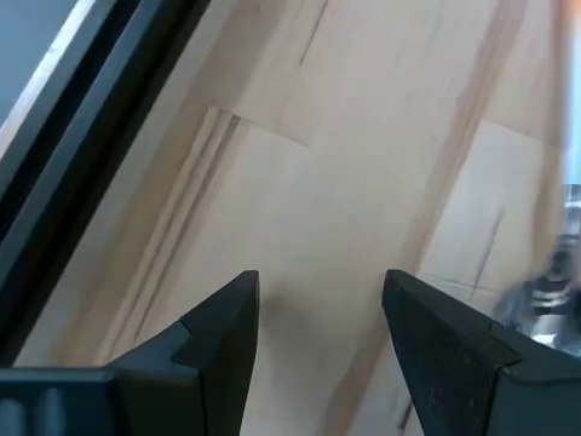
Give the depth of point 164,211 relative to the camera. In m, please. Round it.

0.12 m

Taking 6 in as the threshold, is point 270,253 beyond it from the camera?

no

